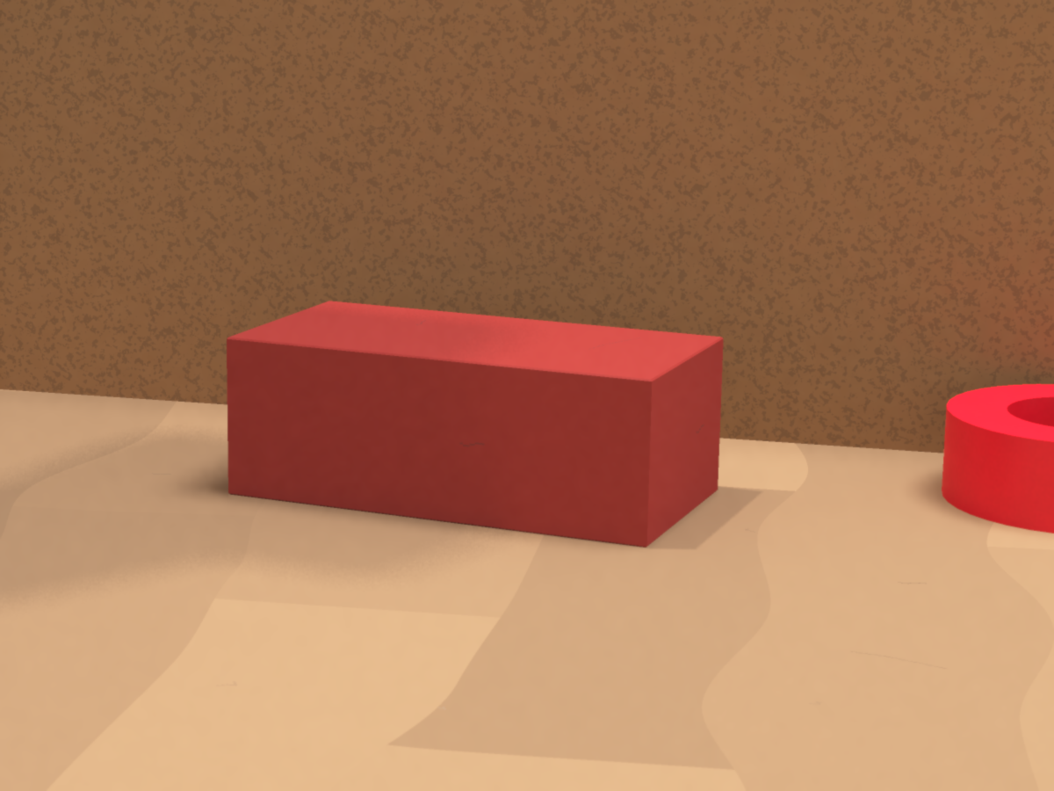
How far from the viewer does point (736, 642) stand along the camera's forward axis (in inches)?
15.49

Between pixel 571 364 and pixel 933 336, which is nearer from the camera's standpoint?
pixel 571 364

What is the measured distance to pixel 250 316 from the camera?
1.827 feet

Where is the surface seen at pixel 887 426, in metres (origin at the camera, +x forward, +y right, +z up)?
(0.529, 0.084, -0.007)

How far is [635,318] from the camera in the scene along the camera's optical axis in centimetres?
53.6

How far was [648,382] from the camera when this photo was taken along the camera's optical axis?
1.447 feet

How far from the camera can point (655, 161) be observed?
0.527 metres

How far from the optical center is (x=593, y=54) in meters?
0.525

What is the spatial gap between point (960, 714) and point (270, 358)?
0.570 ft

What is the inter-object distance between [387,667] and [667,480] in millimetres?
98

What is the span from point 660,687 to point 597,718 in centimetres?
1.8

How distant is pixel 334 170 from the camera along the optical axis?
0.544 m

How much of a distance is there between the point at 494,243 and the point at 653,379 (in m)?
0.108

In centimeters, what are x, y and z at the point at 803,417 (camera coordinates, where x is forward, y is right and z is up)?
(53.3, 6.4, -0.5)

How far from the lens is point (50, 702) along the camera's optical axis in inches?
14.15

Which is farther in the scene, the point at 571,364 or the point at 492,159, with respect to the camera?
the point at 492,159

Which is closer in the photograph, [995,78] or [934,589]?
[934,589]
